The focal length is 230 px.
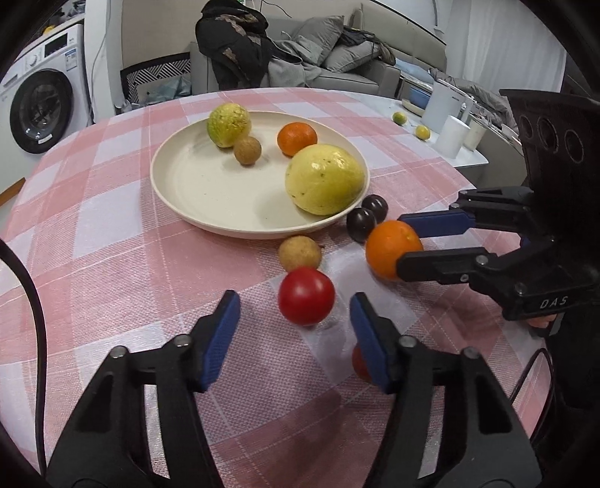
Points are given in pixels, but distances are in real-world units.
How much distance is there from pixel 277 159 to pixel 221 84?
1.161m

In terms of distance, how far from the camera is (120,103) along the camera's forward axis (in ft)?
3.524

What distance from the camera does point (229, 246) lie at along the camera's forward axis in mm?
181

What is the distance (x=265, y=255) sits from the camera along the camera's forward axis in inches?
7.12

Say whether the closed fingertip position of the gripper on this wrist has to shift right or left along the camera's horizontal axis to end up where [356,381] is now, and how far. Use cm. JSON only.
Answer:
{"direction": "right", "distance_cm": 4.1}

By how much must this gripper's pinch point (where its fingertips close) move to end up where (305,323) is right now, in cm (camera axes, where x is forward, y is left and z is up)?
(0.1, -0.7, -1.7)

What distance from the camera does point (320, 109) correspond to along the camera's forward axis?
16.84 inches

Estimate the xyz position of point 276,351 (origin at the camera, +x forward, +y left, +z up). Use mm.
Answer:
(133, 11, -73)

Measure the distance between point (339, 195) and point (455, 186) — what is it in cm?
28.5

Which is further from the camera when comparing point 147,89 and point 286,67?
point 147,89

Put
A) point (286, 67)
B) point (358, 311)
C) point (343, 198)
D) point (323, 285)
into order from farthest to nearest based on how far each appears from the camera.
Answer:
point (286, 67)
point (343, 198)
point (323, 285)
point (358, 311)

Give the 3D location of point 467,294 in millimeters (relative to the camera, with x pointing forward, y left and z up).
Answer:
(177, -175, -58)

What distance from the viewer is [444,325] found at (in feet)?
0.508

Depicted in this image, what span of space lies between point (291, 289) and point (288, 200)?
110 millimetres

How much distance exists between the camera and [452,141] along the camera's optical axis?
64.2 cm

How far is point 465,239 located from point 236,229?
26.7 cm

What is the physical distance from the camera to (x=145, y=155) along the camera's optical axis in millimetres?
251

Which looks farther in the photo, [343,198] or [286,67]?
[286,67]

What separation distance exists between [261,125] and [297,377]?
0.309 m

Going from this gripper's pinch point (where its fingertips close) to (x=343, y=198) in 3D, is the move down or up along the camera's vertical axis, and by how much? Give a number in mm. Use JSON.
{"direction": "up", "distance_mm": 65}

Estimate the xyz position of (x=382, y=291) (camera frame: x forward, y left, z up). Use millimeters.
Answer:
(172, -71, -44)

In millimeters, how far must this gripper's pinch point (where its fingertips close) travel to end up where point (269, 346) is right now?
39

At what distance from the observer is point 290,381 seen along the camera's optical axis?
122 millimetres

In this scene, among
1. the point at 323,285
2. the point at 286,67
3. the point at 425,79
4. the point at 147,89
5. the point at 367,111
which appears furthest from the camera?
the point at 425,79

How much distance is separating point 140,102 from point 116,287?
218.9 cm

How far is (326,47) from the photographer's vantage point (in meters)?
1.325
